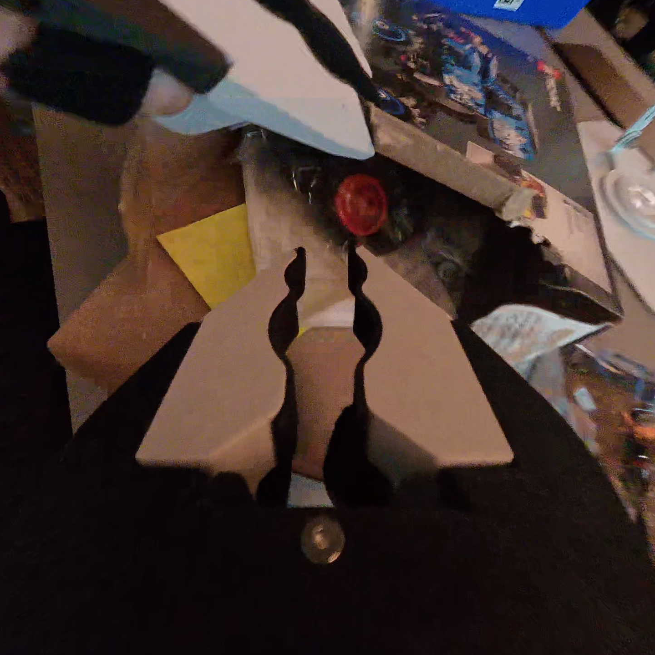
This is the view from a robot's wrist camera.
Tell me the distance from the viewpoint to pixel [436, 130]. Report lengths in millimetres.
Approximately 150 millimetres
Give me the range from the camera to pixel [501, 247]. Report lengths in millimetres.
Approximately 148 millimetres
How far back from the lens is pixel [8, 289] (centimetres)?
Approximately 18.8 centimetres
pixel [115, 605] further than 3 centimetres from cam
Yes
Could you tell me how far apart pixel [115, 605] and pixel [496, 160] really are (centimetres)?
Approximately 18.4 centimetres
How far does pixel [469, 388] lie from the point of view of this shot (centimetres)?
Approximately 7.8 centimetres
